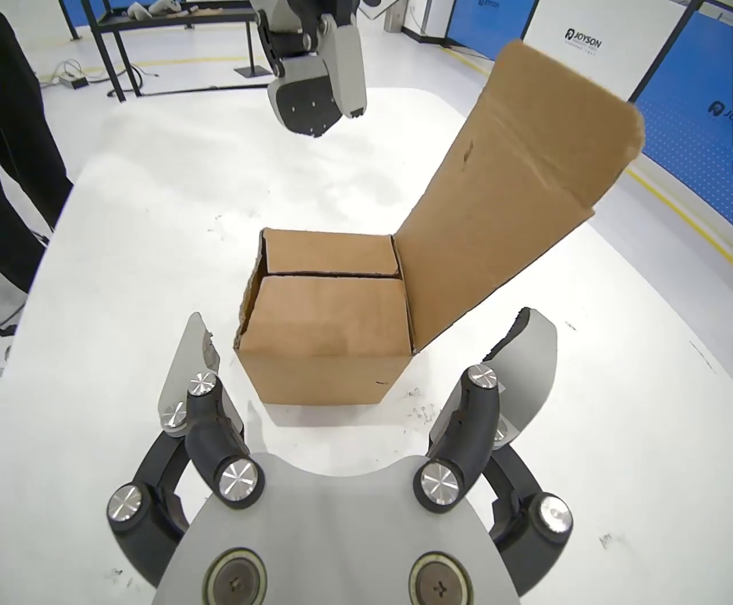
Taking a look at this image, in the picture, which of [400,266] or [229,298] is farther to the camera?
[229,298]

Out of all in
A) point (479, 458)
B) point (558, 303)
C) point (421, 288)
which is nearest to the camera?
point (479, 458)

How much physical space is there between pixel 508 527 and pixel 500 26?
3.820m

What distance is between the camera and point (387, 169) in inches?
14.50

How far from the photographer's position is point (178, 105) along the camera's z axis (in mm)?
424

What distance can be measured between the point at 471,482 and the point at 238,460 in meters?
0.052

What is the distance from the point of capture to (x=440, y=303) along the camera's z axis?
0.394ft

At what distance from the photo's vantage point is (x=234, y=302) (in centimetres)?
22.5

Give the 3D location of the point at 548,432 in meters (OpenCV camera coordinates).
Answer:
(0.141, 0.097, 0.185)

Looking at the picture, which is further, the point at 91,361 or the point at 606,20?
the point at 606,20

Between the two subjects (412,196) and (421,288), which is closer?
(421,288)

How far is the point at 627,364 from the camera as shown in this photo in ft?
0.727

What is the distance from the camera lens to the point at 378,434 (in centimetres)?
17.7

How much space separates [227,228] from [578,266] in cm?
37.1

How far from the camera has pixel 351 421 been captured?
7.08 inches

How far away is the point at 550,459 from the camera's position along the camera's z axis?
0.175 metres

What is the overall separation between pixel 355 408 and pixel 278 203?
0.227 meters

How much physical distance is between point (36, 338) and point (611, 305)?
0.488 metres

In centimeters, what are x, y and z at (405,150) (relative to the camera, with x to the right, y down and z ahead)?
(8.4, -21.1, 40.5)

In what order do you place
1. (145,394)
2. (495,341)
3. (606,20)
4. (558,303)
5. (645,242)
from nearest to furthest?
1. (145,394)
2. (495,341)
3. (558,303)
4. (645,242)
5. (606,20)

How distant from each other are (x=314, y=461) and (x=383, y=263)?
123 mm

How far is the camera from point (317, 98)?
0.222 meters

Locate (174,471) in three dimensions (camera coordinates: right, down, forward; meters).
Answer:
(-0.047, 0.048, 0.075)
